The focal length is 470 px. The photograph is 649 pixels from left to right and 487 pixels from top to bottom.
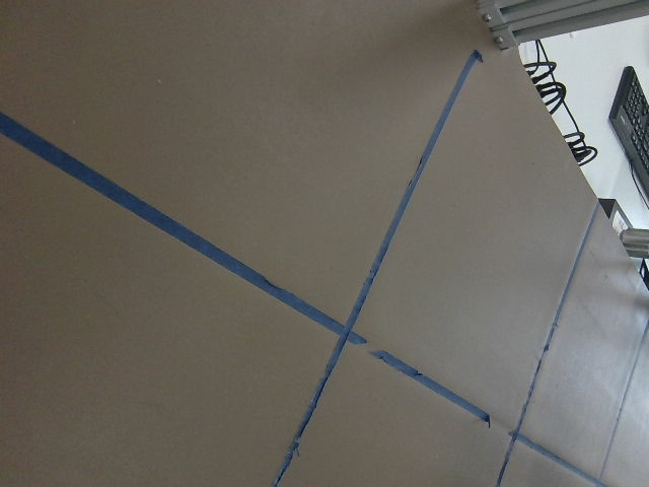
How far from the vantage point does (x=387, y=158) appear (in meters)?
0.459

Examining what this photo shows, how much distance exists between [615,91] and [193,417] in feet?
3.564

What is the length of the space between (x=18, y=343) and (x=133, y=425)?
0.096 metres

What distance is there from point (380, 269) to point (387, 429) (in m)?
0.176

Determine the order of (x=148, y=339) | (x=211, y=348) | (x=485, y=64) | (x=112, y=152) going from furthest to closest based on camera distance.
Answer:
(x=485, y=64)
(x=211, y=348)
(x=148, y=339)
(x=112, y=152)

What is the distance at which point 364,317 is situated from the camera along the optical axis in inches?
18.16

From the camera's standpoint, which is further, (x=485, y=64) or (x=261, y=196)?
(x=485, y=64)

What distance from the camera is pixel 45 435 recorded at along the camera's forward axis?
0.965 ft

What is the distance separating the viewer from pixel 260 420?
396 mm

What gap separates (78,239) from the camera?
0.295 m

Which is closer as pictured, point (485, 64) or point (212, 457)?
point (212, 457)

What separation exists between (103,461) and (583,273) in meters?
0.741

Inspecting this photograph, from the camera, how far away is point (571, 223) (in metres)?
0.725

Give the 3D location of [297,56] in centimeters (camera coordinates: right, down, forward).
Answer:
(-2.2, -15.3, 38.1)

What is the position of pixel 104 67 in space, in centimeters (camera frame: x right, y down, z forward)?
(-13.7, -11.2, 29.4)

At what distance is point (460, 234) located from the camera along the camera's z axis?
1.794 ft

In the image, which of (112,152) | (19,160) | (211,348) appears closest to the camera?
(19,160)

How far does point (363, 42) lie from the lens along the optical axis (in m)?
0.423

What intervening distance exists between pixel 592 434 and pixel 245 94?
89.9 cm

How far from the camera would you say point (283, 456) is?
416mm

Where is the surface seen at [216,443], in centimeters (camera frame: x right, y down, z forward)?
(-8.6, 15.6, 37.2)

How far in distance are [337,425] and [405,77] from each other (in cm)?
34.4

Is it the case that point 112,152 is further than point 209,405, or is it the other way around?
point 209,405
